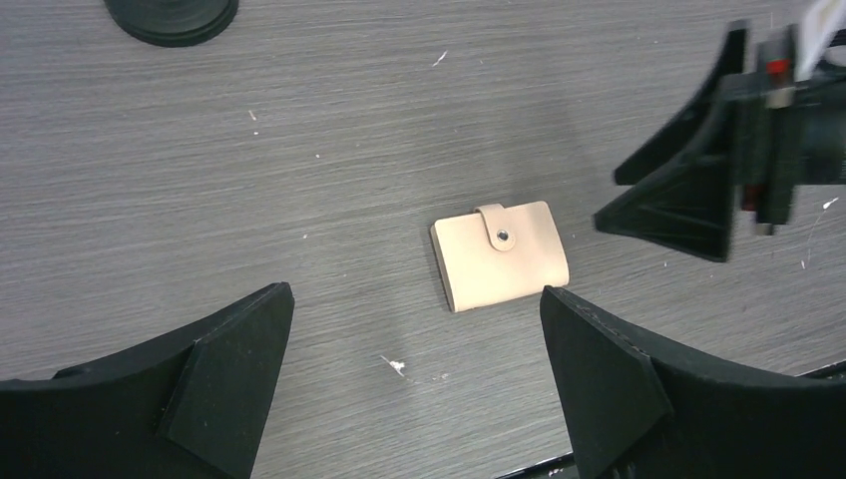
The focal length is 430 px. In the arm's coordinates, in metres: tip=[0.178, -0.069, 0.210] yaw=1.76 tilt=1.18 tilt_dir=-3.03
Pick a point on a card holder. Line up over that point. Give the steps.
Card holder: at (498, 243)
Spot straight below the gripper: (373, 340)
Offset right in the picture: about 0.098 m
Offset up in the picture: about 0.076 m
Picture right, in the arm's axes = (cos(yaw), sin(yaw)) = (cos(1.76), sin(1.76)) = (-0.188, 0.982)
Picture up, in the arm's axes = (-sin(yaw), cos(yaw)) = (-0.982, -0.188)
Move = offset right * picture right + offset up * picture up = 0.098 * (-0.188, 0.982) + 0.076 * (-0.982, -0.188) = (-0.093, 0.082) m
Target = tip + move = (0.178, -0.069) + (-0.093, 0.082) = (0.085, 0.013) m
Distance to move = sqrt((-0.093)^2 + 0.082^2) = 0.124 m
Lined up to begin with (within 0.02 m)? 0.124 >= 0.02, so no
